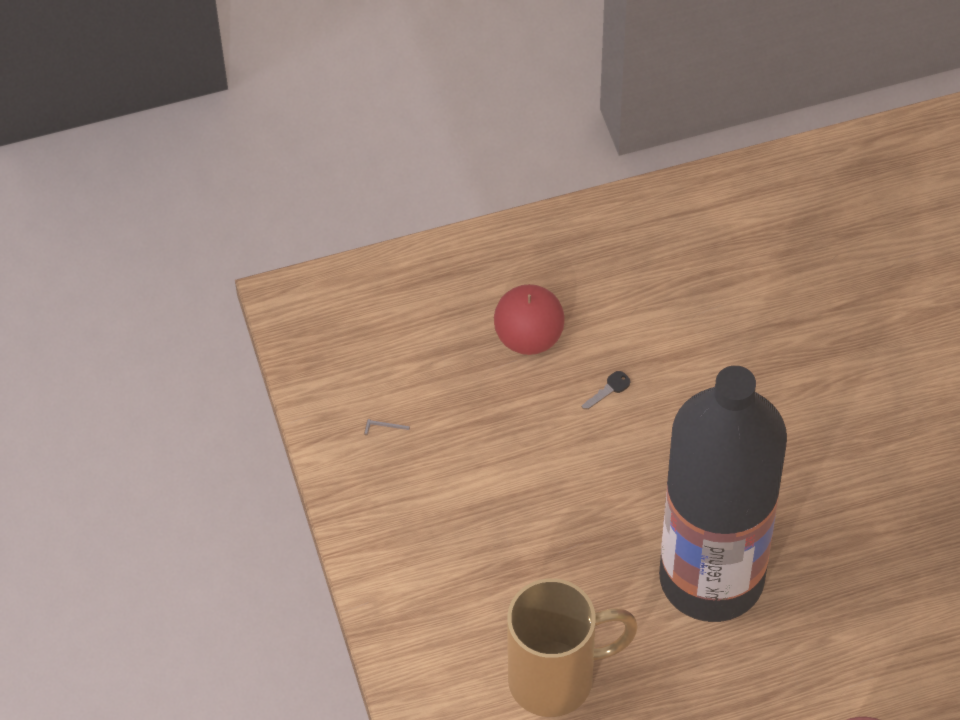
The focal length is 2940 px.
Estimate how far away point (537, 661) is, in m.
2.291
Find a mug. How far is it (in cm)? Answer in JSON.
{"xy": [557, 631], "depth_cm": 238.9}
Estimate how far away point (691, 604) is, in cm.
240.1
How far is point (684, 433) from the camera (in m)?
2.226
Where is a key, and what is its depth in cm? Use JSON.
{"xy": [609, 388], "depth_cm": 253.1}
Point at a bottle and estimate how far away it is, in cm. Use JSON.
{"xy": [721, 498], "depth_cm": 223.7}
